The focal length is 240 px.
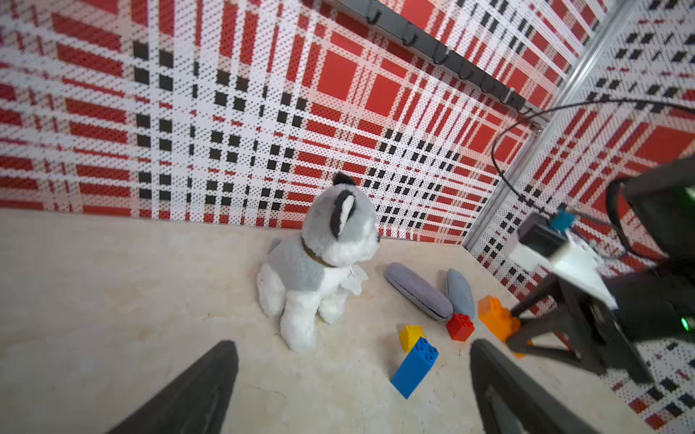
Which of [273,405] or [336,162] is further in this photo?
[336,162]

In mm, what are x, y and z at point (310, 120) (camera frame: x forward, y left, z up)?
(514, 85, 184)

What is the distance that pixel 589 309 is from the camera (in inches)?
9.22

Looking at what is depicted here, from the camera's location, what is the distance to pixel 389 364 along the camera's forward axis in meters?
0.395

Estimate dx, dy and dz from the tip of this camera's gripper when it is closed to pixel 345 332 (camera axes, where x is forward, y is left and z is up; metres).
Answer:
(0.320, 0.009, -0.138)

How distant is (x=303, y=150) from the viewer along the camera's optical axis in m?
0.544

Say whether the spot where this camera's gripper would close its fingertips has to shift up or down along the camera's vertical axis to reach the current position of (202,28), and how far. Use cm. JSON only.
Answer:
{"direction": "up", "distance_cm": 31.5}

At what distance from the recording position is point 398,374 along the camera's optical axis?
1.178 feet

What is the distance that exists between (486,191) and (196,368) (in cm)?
93.5

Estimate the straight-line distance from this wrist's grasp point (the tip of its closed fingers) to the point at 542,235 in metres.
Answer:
0.227

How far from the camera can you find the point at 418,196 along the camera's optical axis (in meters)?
0.756

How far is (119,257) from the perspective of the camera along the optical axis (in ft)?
1.233

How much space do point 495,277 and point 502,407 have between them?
830 millimetres

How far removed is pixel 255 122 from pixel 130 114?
0.189 meters

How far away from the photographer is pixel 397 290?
0.556 meters

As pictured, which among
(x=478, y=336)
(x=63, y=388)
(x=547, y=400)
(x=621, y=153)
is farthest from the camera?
(x=621, y=153)

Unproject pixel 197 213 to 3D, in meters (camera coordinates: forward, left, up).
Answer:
(0.527, 0.332, 0.000)

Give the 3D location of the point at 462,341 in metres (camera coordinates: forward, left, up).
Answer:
(0.494, -0.225, -0.243)

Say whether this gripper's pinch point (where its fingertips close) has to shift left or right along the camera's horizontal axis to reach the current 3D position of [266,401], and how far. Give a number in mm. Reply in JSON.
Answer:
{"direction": "left", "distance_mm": 103}

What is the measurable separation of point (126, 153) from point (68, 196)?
121mm

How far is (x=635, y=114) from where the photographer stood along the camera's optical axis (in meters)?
0.607

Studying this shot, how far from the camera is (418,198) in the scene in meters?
0.760

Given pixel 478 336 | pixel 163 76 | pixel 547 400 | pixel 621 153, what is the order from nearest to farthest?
pixel 547 400, pixel 163 76, pixel 478 336, pixel 621 153

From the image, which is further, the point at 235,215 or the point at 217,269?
the point at 235,215

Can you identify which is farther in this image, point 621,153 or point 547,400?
point 621,153

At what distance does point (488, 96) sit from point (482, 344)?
70.8 cm

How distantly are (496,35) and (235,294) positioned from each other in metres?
0.744
